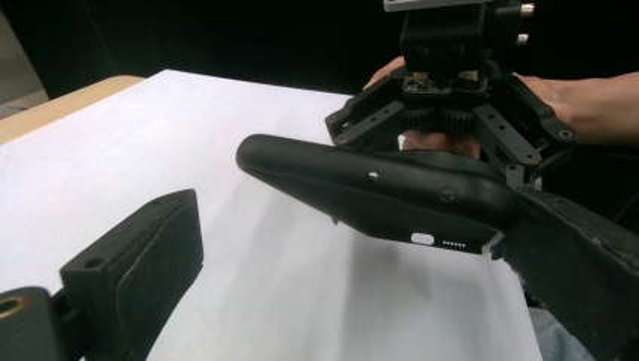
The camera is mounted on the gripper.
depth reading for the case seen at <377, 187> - 9.1 centimetres.
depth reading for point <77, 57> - 120.1 centimetres.
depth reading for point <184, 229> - 8.4 centimetres.
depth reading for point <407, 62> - 19.1 centimetres.
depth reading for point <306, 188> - 10.5 centimetres.
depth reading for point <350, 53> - 87.3 centimetres.
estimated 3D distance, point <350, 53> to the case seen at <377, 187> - 85.6 centimetres.
